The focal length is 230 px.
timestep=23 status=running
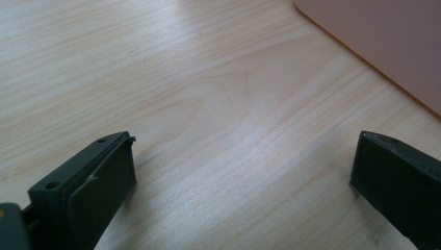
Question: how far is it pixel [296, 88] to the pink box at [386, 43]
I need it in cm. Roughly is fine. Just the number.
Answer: 5

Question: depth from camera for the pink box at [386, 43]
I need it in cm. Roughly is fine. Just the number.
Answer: 11

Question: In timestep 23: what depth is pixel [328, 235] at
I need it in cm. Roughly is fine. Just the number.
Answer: 9

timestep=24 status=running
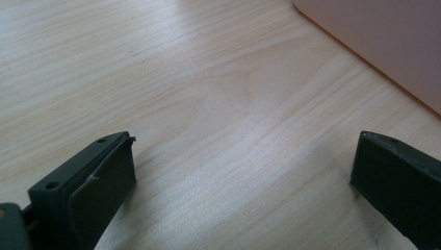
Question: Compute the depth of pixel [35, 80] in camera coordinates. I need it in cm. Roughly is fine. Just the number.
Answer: 12

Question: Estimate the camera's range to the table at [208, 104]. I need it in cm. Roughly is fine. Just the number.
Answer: 12

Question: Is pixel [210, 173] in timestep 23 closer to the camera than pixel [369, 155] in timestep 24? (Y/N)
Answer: N

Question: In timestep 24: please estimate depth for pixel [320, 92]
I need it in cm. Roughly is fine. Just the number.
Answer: 12

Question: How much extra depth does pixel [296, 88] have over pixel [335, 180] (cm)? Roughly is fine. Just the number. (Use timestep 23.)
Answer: 2

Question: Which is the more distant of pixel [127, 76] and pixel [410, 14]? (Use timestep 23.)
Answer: pixel [127, 76]

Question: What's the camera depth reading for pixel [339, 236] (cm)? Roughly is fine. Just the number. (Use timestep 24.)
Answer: 9

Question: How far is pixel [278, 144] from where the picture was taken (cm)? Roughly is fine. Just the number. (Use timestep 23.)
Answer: 11

